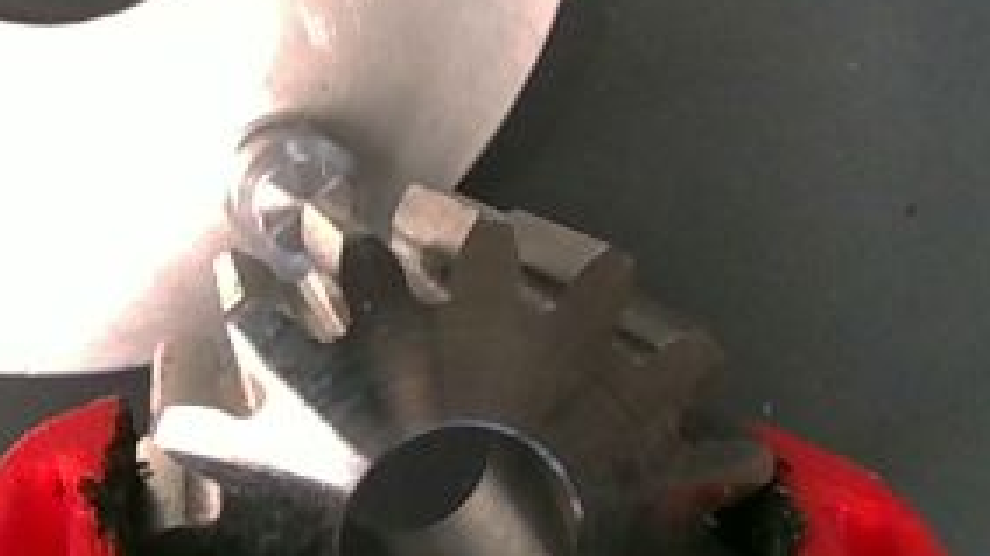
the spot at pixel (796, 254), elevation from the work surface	0.0 inches
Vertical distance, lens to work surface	6.8 inches
